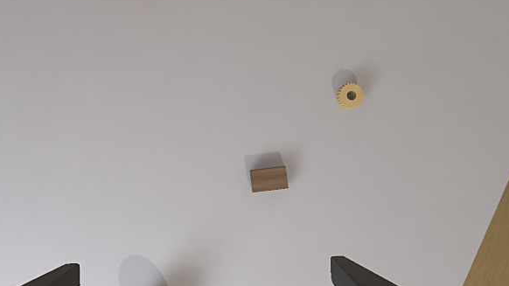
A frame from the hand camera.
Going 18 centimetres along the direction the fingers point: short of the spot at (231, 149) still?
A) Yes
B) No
A)
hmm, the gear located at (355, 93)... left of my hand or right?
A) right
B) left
A)
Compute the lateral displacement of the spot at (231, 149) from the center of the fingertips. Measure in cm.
1.1 centimetres right
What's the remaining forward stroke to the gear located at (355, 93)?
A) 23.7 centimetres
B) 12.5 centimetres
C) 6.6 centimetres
A)
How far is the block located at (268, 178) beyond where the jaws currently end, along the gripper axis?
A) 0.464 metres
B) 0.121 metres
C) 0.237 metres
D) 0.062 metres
C)
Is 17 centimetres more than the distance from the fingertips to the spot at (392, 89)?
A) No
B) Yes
A)
